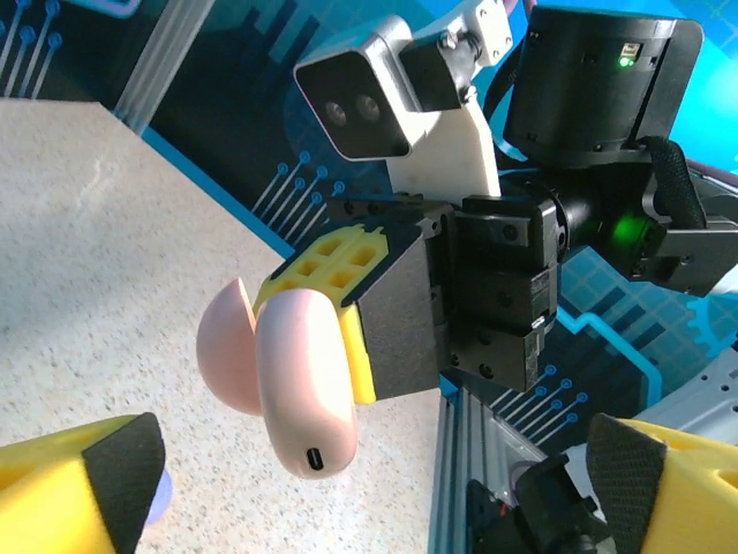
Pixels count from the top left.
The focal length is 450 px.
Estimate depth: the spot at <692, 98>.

58.3 cm

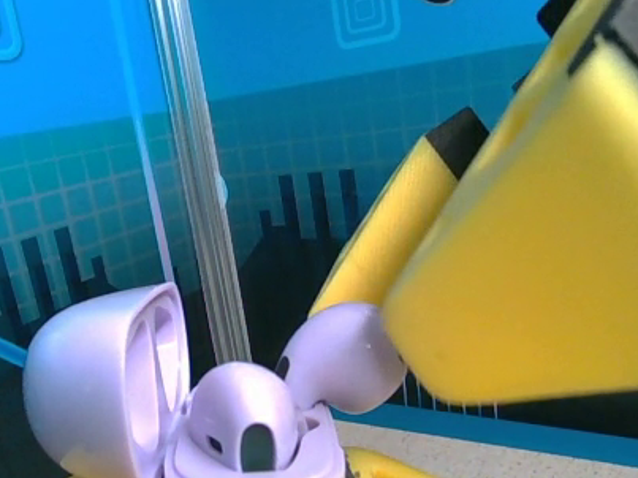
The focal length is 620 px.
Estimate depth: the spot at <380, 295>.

15.8 cm

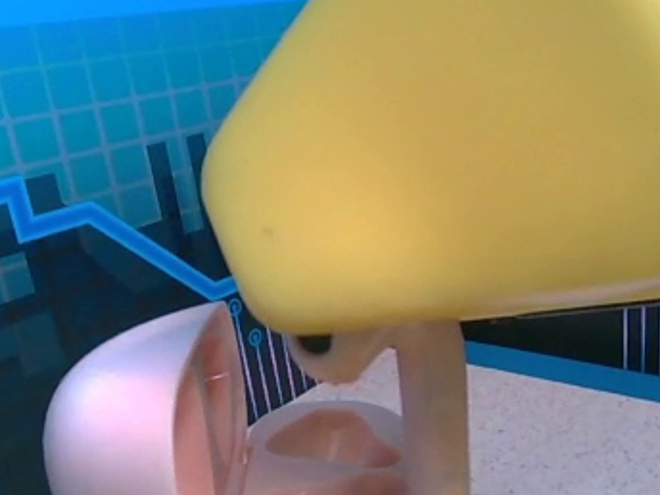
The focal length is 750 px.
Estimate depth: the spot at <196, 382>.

7.5 cm

